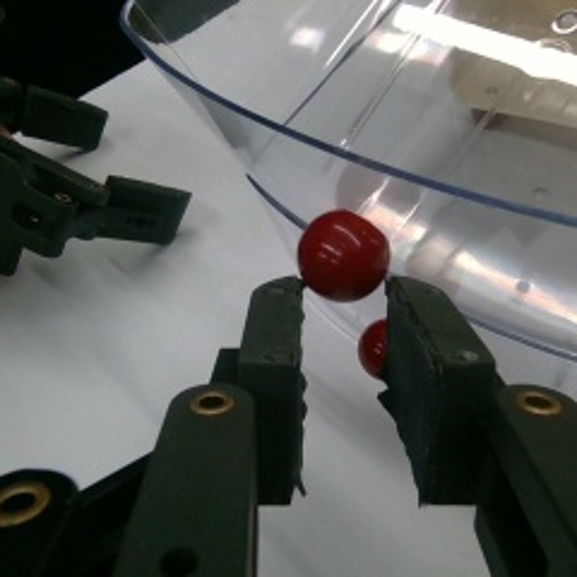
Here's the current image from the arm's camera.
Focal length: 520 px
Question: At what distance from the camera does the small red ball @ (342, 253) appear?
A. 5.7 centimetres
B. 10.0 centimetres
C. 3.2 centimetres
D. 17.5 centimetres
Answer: B

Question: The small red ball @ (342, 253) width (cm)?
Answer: 1.8 centimetres

